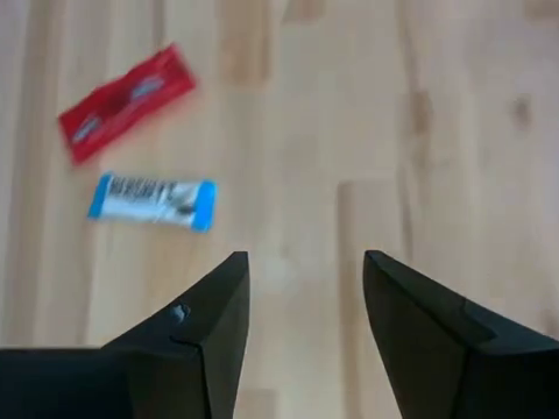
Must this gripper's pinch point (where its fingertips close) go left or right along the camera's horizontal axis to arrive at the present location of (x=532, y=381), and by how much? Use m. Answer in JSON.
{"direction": "right", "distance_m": 0.021}

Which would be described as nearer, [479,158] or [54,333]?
[479,158]

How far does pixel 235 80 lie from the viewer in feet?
0.939

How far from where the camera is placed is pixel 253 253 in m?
0.262

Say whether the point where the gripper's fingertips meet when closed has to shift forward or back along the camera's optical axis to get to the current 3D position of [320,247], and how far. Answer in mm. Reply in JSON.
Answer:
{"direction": "forward", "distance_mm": 147}

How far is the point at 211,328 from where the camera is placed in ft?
0.205

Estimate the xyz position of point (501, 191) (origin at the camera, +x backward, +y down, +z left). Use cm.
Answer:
(-24.6, -1.2, -14.5)

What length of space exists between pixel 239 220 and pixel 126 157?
0.102 m

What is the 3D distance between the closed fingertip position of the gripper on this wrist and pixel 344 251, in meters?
0.148

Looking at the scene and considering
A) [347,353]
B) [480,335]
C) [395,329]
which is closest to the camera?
[480,335]

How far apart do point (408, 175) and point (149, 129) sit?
0.193 meters

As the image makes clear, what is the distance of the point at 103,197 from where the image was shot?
0.278m

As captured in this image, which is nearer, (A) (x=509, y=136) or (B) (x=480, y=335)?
(B) (x=480, y=335)

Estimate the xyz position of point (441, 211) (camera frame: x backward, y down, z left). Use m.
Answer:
(-0.249, 0.001, -0.107)

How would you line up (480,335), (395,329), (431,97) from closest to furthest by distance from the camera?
(480,335)
(395,329)
(431,97)

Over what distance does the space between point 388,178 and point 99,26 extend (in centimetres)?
26.5

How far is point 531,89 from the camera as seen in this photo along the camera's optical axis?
0.834 feet

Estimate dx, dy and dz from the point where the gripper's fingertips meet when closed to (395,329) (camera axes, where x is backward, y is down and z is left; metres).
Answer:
(0.024, 0.010, -0.015)

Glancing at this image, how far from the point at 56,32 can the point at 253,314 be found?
286mm

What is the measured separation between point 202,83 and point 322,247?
154 millimetres

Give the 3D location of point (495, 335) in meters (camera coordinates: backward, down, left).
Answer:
(-0.062, 0.021, -0.035)

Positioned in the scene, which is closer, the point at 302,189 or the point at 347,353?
the point at 347,353

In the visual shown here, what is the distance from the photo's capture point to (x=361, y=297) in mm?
247

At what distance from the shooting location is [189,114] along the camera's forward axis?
0.940 ft

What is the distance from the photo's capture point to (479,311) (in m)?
0.071

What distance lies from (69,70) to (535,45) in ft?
1.160

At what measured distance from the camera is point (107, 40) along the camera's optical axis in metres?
0.308
